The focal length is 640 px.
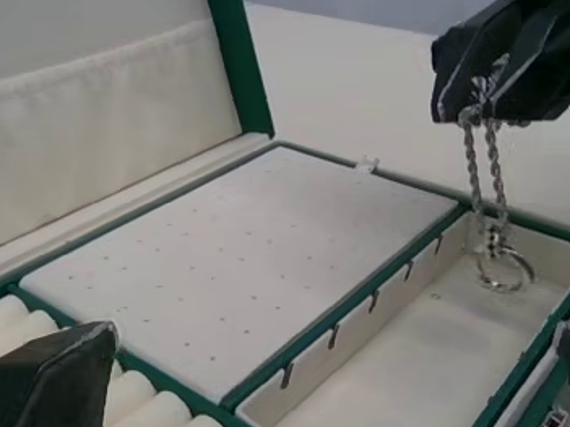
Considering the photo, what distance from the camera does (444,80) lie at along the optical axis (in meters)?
0.183

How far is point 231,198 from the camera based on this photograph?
0.273 metres

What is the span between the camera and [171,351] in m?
0.188

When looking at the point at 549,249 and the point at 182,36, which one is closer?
the point at 549,249

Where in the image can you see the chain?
(484,202)

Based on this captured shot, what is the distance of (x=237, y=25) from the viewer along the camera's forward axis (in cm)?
30.6

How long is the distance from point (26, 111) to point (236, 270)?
0.349ft

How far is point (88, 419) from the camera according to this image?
0.283ft

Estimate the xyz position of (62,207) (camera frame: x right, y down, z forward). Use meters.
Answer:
(-0.093, -0.002, 0.267)

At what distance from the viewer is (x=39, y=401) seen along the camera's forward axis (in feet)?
0.226

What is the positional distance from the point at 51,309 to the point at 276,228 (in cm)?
9.0

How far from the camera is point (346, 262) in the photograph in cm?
22.9

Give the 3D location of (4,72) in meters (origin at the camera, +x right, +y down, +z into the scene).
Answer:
(-0.107, -0.053, 0.246)

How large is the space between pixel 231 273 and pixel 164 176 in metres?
0.091

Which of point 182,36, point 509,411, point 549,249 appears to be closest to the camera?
point 509,411

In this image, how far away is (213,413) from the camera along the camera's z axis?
16.5 centimetres

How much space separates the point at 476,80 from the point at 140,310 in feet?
0.405

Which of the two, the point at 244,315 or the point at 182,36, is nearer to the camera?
the point at 244,315
